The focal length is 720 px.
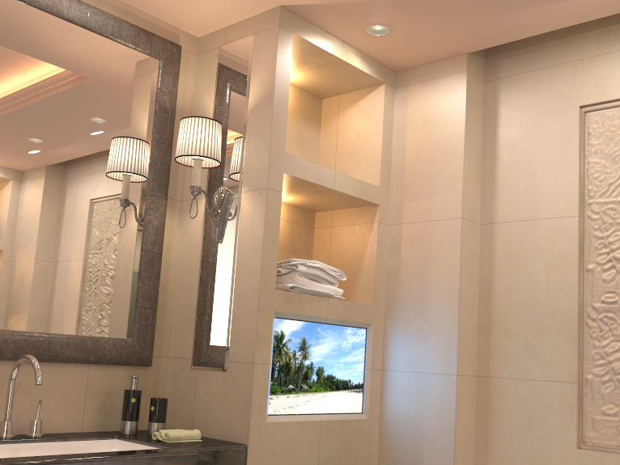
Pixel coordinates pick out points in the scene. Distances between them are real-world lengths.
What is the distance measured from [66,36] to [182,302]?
1.08m

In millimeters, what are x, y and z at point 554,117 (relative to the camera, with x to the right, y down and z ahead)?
(991, -466, 2920)

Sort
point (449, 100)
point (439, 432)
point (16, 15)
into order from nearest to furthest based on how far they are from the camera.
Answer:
point (16, 15)
point (439, 432)
point (449, 100)

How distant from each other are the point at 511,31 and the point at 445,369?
4.52 ft

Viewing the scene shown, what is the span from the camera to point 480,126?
3.12 m

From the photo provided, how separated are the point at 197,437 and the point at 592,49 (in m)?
2.12

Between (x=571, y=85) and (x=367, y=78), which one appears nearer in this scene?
(x=571, y=85)

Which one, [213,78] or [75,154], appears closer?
[75,154]

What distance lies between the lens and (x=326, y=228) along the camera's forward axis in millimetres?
3347

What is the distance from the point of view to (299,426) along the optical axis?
8.82ft

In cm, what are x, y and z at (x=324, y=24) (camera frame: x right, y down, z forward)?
(6, -84, 291)

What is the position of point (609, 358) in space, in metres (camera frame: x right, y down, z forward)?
(1.11, 0.47, 2.63)

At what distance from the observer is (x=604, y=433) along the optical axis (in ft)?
8.51

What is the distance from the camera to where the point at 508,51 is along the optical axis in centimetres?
312

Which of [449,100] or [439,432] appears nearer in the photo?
[439,432]

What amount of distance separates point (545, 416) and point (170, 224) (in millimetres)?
1655

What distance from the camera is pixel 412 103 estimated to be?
127 inches

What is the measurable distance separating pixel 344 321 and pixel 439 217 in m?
0.60

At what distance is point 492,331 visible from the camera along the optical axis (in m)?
2.94

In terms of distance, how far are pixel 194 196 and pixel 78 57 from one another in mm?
653

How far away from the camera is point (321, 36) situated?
116 inches

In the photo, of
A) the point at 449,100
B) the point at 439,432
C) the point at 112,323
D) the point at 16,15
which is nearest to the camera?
the point at 16,15

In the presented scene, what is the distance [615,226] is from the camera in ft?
8.87
